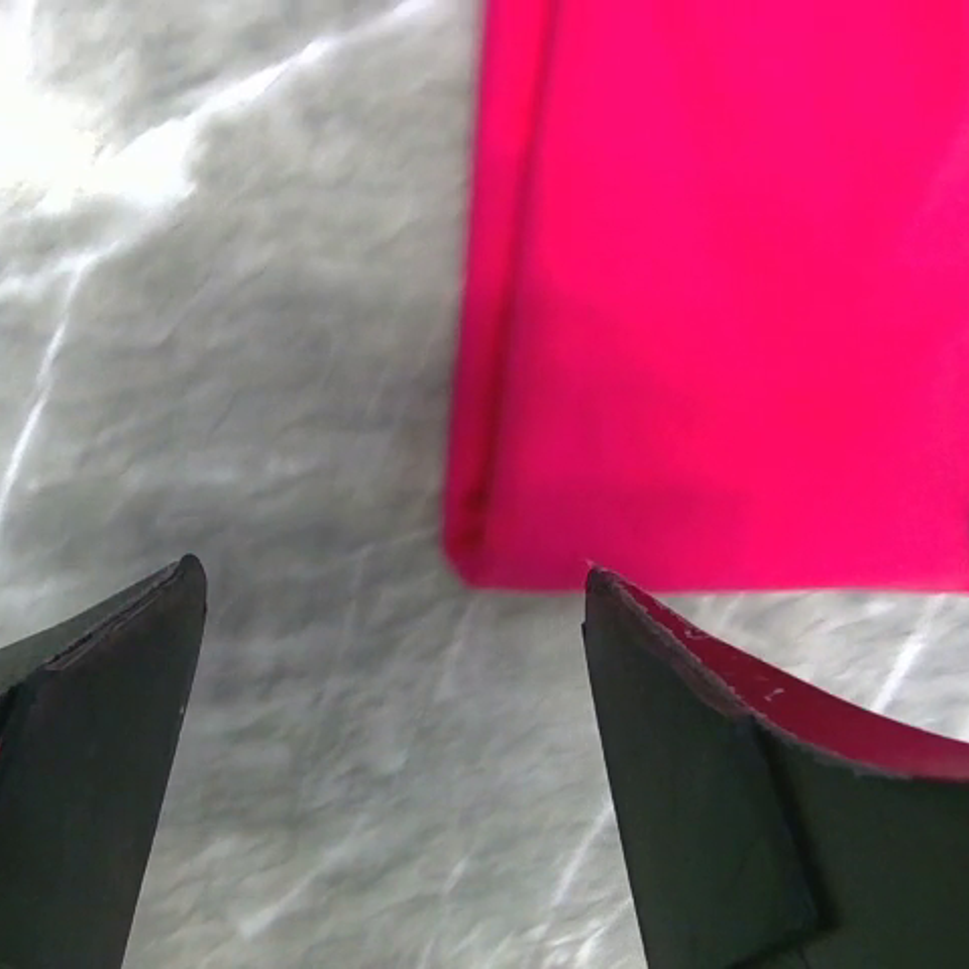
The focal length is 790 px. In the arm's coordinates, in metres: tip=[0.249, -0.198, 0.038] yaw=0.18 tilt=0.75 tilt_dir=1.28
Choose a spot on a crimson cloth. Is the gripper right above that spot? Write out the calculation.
Crimson cloth: pixel (770, 303)
Spot straight below the gripper: (348, 543)
Error right in the picture: about 0.108 m
Error up in the picture: about 0.052 m
Picture right, in the arm's axes = (cos(yaw), sin(yaw)) = (cos(0.18), sin(0.18)) = (0.984, 0.179)
Picture up, in the arm's axes = (-sin(yaw), cos(yaw)) = (-0.179, 0.984)
Move = error right * picture right + error up * picture up = 0.108 * (0.984, 0.179) + 0.052 * (-0.179, 0.984) = (0.097, 0.070) m
Goal = tip + move = (0.249, -0.198) + (0.097, 0.070) = (0.346, -0.128) m
Distance to move = sqrt(0.097^2 + 0.070^2) = 0.120 m
Lined up (within 0.02 m)? 0.120 >= 0.02, so no
